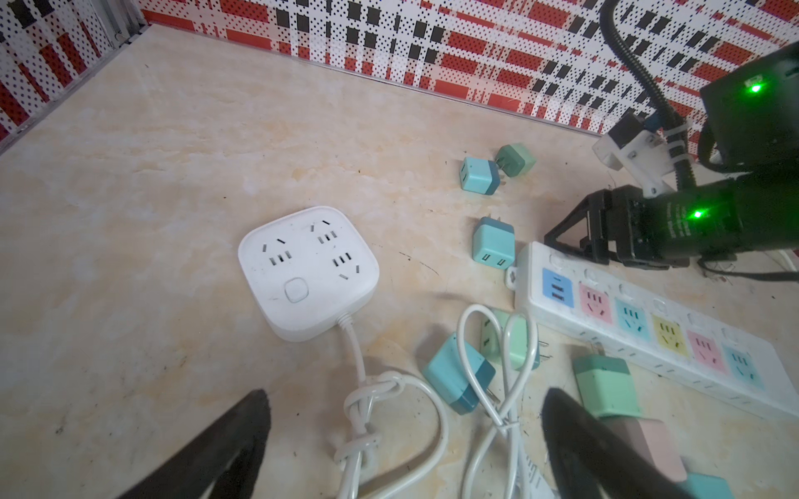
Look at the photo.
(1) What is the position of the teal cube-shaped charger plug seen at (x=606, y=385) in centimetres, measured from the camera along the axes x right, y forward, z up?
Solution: 17.0, 23.9, -11.1
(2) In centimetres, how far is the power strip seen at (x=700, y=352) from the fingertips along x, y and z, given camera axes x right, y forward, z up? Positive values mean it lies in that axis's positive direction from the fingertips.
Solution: 30.0, 19.1, -5.0
